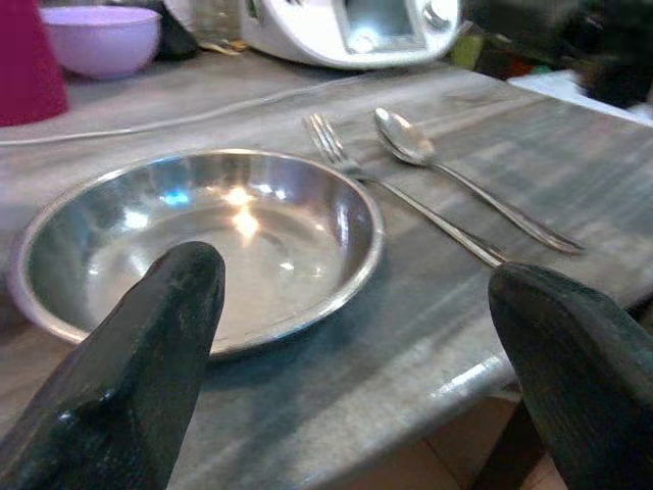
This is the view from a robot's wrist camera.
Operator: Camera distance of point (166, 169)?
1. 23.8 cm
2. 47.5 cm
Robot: 1
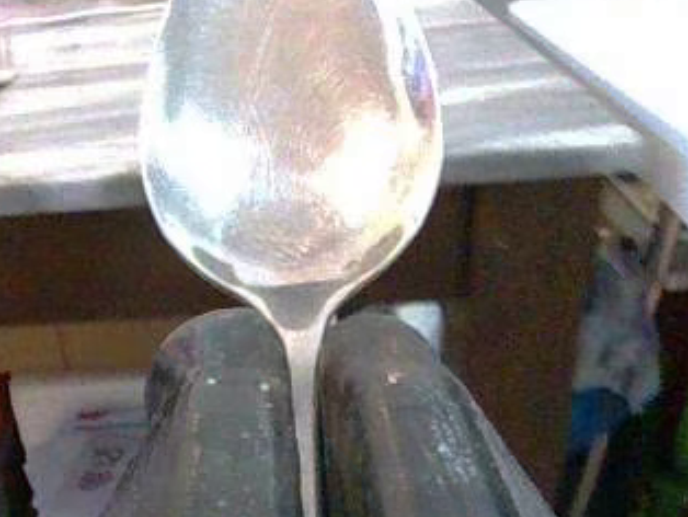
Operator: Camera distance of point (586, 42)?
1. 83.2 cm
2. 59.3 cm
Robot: 2
